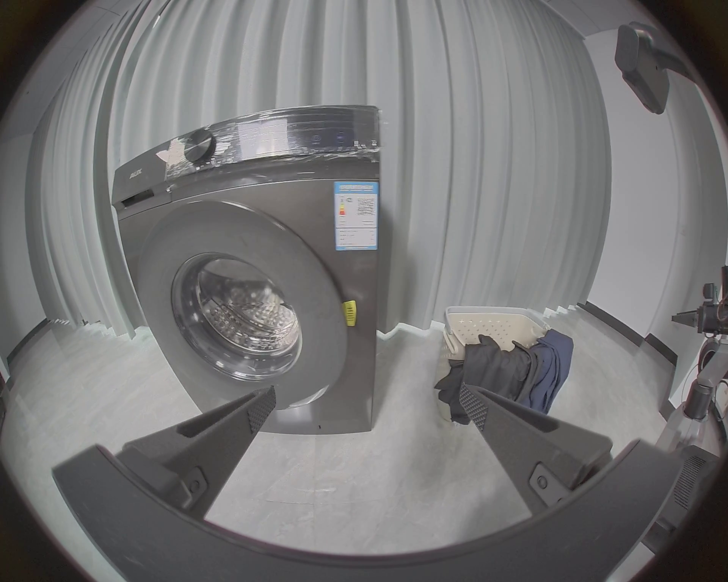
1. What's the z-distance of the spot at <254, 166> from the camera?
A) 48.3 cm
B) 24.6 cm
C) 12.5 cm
B
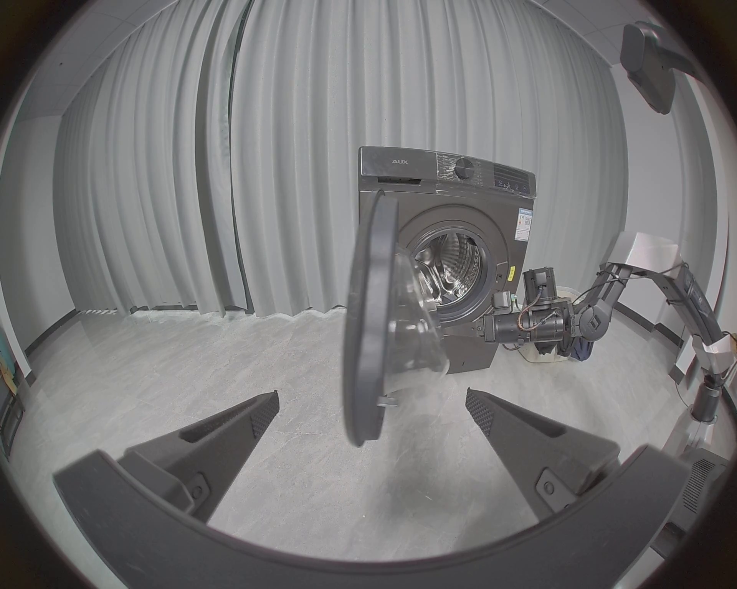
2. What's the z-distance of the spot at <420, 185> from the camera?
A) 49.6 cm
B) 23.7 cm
A
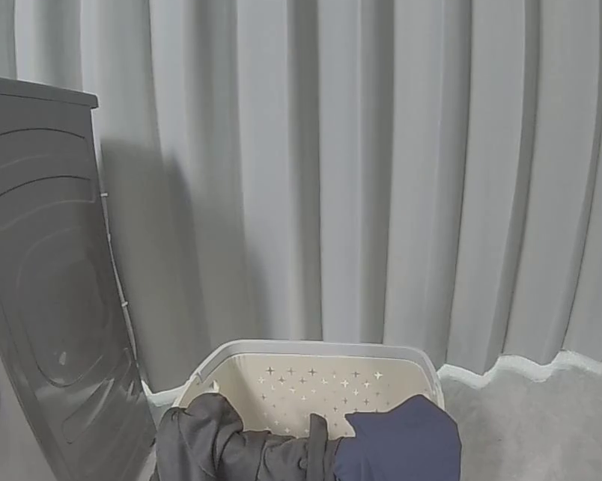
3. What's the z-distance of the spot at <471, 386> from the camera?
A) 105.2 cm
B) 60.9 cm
A
